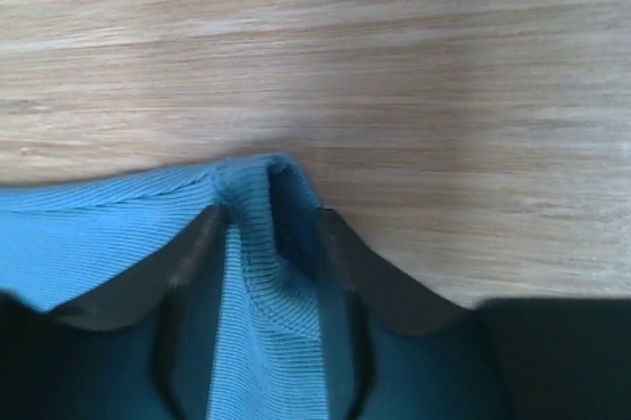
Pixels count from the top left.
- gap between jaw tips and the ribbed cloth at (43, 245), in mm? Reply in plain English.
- The distance separating the ribbed cloth at (43, 245) from the fingertips is 109 millimeters.
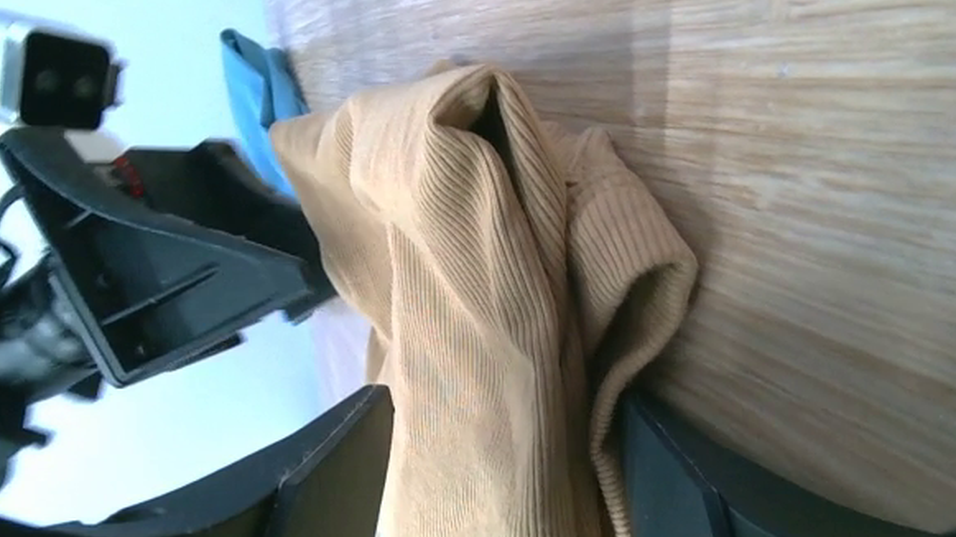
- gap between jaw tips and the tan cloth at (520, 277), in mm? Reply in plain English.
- The distance separating the tan cloth at (520, 277) from the fingertips is 35 millimeters.
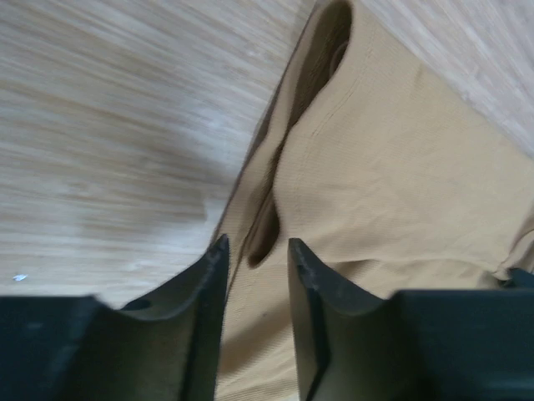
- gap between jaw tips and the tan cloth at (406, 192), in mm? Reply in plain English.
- The distance separating the tan cloth at (406, 192) from the fingertips is 129 millimeters.
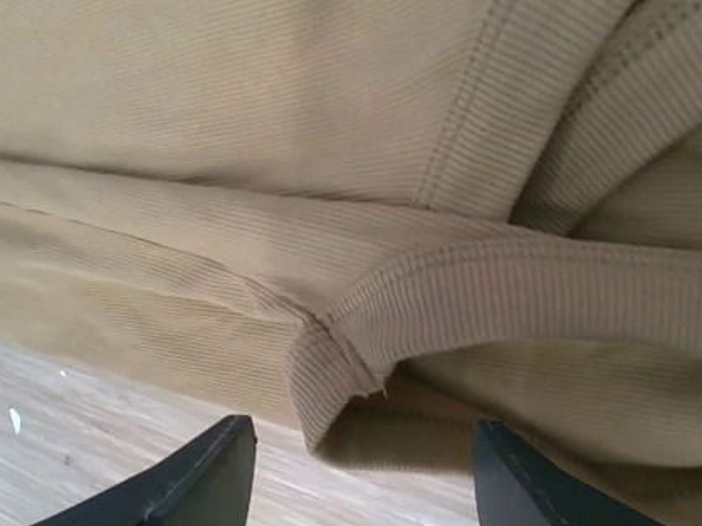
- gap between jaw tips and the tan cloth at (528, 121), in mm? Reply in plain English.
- The distance separating the tan cloth at (528, 121) from the fingertips is 80 millimeters.
